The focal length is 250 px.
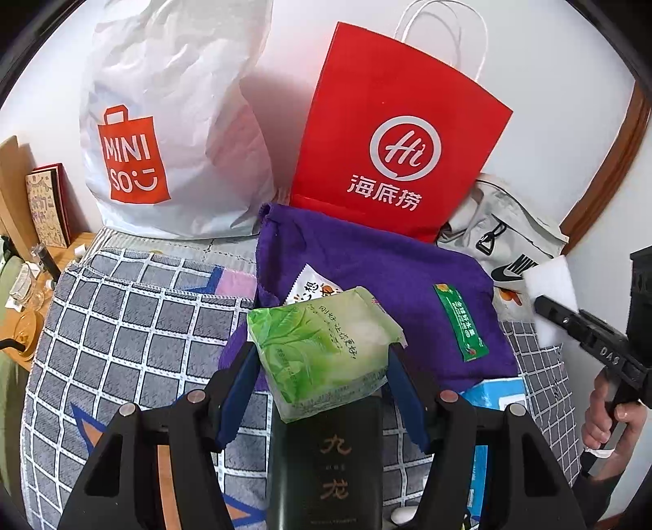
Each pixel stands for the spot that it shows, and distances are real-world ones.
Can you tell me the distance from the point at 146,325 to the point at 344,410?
203mm

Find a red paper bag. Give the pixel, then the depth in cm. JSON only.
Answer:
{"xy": [399, 135], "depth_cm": 23.0}

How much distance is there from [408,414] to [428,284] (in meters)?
0.301

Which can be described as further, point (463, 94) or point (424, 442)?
point (463, 94)

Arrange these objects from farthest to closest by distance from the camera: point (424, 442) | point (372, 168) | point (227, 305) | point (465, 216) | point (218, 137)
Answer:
point (465, 216)
point (372, 168)
point (227, 305)
point (218, 137)
point (424, 442)

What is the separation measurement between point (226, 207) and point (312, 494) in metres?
0.269

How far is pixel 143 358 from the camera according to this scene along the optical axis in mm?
185

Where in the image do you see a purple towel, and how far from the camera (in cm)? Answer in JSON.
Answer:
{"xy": [387, 277], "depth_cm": 32.8}

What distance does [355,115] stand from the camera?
217 mm

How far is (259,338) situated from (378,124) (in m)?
0.240

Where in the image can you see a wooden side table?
(41,285)

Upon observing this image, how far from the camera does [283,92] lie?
0.271 m

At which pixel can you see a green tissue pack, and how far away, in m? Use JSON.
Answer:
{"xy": [326, 347], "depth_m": 0.116}

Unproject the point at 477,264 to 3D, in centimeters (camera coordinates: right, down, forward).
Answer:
(25.7, -3.1, 35.6)

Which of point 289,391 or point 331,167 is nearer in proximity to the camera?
point 289,391

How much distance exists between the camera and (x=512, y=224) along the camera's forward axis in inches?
12.35

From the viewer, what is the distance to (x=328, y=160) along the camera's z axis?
264 mm

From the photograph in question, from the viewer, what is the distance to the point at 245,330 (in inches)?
7.70

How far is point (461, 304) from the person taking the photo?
0.334 m

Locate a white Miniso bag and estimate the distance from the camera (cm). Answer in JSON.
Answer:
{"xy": [163, 122], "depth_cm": 13.3}

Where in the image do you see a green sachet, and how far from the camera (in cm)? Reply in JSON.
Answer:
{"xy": [461, 322], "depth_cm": 31.3}

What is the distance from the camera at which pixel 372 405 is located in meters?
0.166

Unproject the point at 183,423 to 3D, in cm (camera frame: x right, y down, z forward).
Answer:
(-4.0, 4.1, 5.6)
